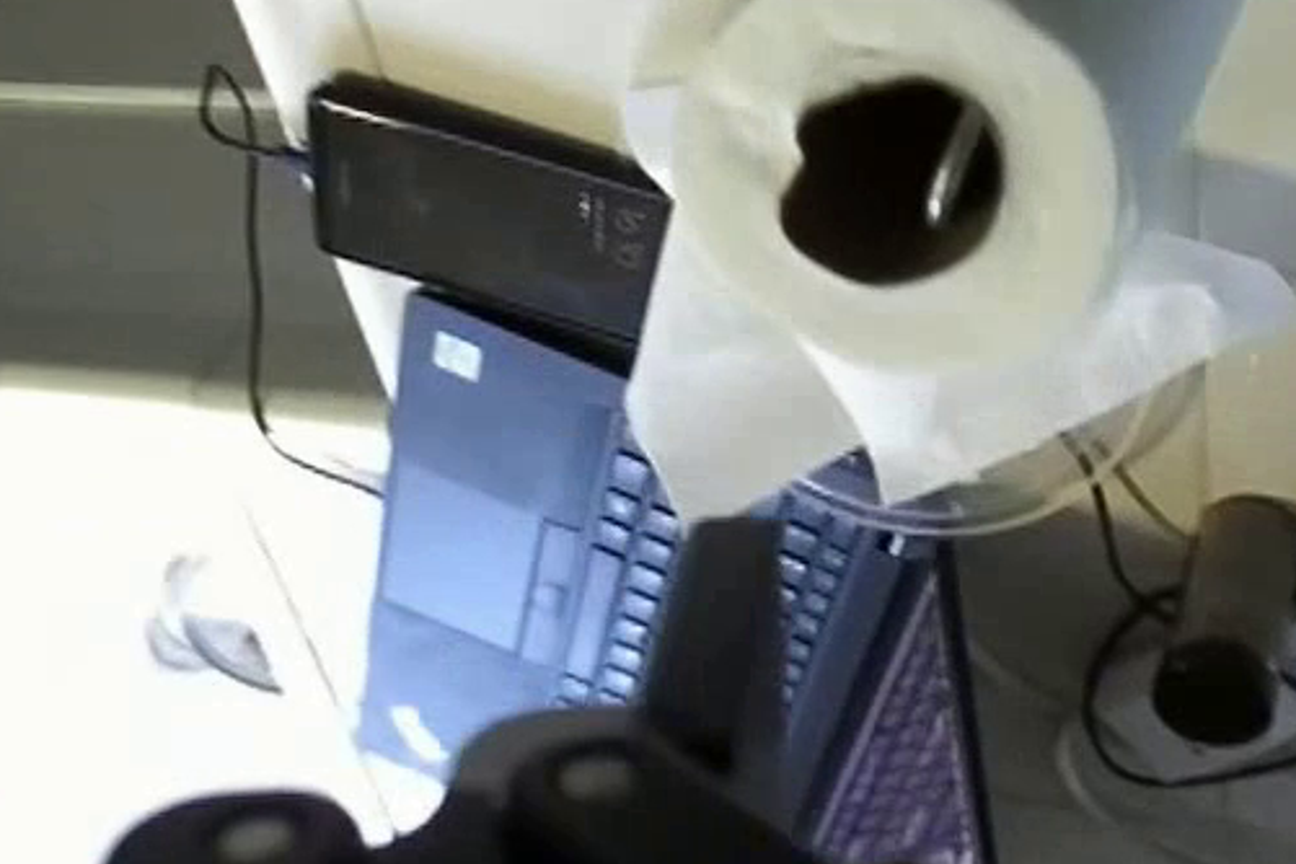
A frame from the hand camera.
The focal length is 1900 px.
Input: Can u tell how long the phone is
Measure in centimeters.
Output: 14.0 cm
